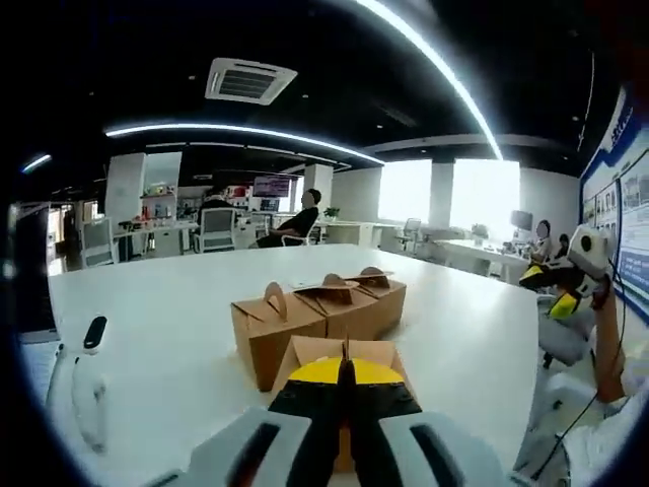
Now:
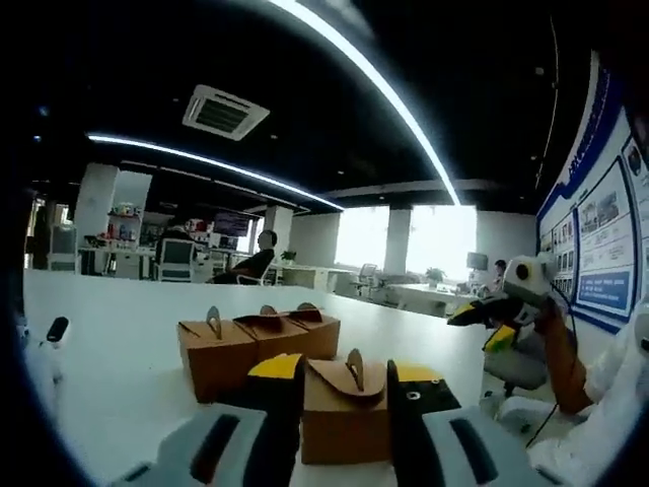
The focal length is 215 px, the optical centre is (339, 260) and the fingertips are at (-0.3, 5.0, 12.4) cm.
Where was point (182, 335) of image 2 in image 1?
[236, 317]
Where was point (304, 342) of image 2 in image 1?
[374, 312]
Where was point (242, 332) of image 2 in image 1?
[307, 307]
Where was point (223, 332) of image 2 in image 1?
[288, 312]
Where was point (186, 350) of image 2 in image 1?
[246, 337]
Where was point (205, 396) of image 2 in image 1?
[268, 384]
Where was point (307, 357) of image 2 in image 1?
[371, 338]
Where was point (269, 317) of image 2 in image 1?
[337, 289]
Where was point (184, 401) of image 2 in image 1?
[243, 389]
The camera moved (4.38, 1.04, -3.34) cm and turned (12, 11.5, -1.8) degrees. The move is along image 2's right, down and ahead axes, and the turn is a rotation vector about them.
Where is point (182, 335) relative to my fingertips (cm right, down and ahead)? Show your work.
Match in image 1: (236, 317)
Lens distortion: too large to triangulate
Depth by eye ≈ 21.0 cm
Right of the camera ≈ -20.5 cm
Down from the camera ≈ 9.7 cm
From the fingertips = (right, down, depth) − fingertips = (-20.5, 9.7, 21.0) − (-0.3, 5.0, 12.4) = (-20.2, 4.7, 8.6) cm
Between the fingers? no
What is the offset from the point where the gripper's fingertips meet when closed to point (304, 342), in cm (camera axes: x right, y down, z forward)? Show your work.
Match in image 1: (374, 312)
Lens distortion: too large to triangulate
Depth by eye ≈ 32.8 cm
Right of the camera ≈ -5.7 cm
Down from the camera ≈ 13.4 cm
From the fingertips = (right, down, depth) − fingertips = (-5.7, 13.4, 32.8) − (-0.3, 5.0, 12.4) = (-5.4, 8.4, 20.4) cm
Between the fingers? no
